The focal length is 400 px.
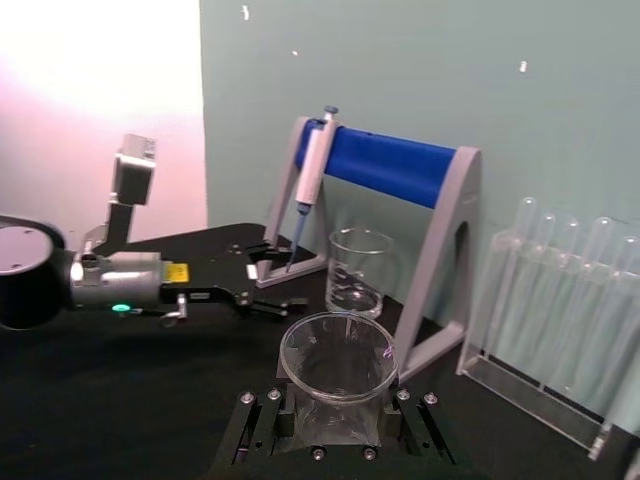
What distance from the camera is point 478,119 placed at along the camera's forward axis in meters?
0.486

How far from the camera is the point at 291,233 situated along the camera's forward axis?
2.769 feet

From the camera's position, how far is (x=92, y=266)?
0.359 meters

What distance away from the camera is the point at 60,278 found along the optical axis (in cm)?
35.2

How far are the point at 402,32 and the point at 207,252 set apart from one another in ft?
1.651

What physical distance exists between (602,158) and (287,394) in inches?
16.24

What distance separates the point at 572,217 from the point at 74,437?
1.815 ft

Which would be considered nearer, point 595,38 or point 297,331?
point 297,331

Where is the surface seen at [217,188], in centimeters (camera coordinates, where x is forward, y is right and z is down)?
(109.1, -27.8, -14.4)

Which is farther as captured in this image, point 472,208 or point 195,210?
point 195,210

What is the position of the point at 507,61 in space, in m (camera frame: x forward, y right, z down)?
(0.446, 0.217, -0.204)

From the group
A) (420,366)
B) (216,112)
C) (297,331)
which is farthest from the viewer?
(216,112)

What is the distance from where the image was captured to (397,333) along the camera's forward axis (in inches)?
18.23

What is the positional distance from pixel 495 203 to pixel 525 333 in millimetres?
166

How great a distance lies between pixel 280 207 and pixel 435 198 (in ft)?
0.855

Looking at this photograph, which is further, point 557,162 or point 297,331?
point 557,162

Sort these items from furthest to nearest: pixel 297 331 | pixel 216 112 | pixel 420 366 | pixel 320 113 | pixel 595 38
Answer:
pixel 216 112
pixel 320 113
pixel 420 366
pixel 595 38
pixel 297 331

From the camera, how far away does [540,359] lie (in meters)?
0.480

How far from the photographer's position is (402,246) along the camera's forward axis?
0.629m

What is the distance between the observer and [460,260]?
49.6 centimetres

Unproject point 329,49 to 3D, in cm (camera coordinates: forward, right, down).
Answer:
(65.6, 2.0, -32.0)

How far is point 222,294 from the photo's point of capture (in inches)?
15.98

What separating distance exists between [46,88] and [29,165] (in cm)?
17.4
